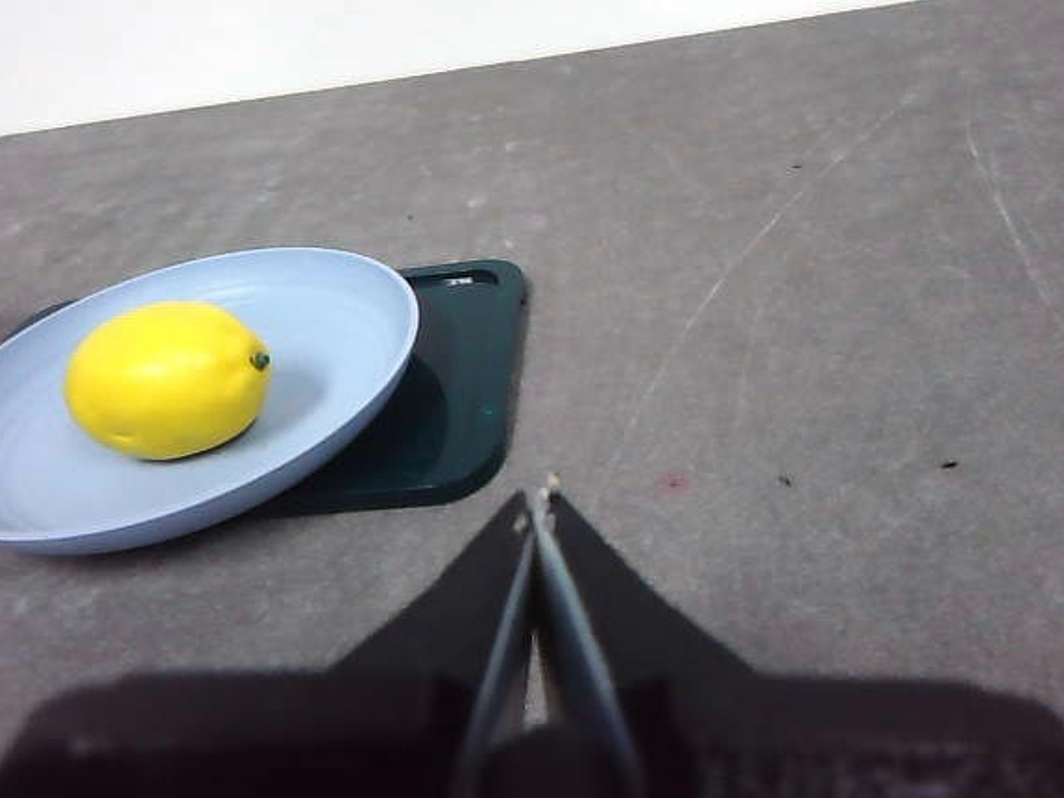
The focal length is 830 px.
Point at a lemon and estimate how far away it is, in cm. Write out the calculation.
Pixel: (165, 381)
Endpoints: (71, 412), (264, 348)
Apparent span = sqrt((264 - 71)^2 + (412 - 348)^2) = 203 px
Actual span ≈ 7.2 cm
Depth = focal length * actual span / apparent span = 830 * 7.2 / 203 = 29.4 cm
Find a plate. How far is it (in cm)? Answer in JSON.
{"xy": [26, 483], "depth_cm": 32.4}
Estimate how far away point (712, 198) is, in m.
0.46
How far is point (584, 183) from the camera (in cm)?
49.8
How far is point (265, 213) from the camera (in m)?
0.54
